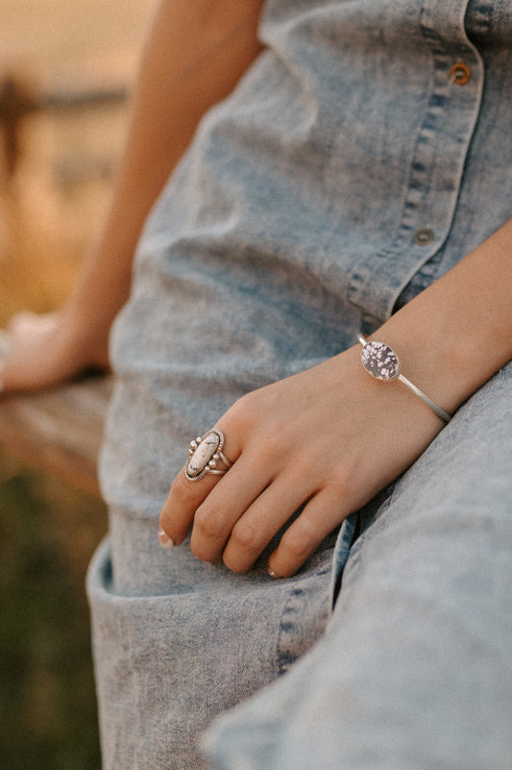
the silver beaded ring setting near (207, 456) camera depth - 50.8cm
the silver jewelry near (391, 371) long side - 5.7cm
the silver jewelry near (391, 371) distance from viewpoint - 49.6cm
